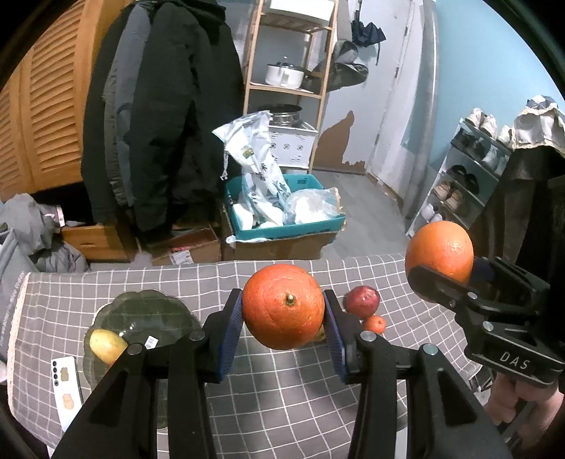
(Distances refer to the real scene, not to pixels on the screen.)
How much distance lies between the spot at (348, 189) and the spot at (100, 304), point to point?
roughly 169.0 centimeters

Compare the depth of the spot at (379, 84) and the spot at (346, 368). Which is farther?
the spot at (379, 84)

Kindly provide the distance between the spot at (242, 99) and the spot at (388, 164).
roughly 151.4 centimeters

Check whether the distance from the camera to the spot at (348, 189) is below 400 centimeters.
yes

The spot at (259, 88) vs the spot at (388, 164): is the first one farther from the camera?
no

I'm trying to figure out if the spot at (100, 304) or the spot at (242, 99) is closer to the camera. Which?
the spot at (100, 304)

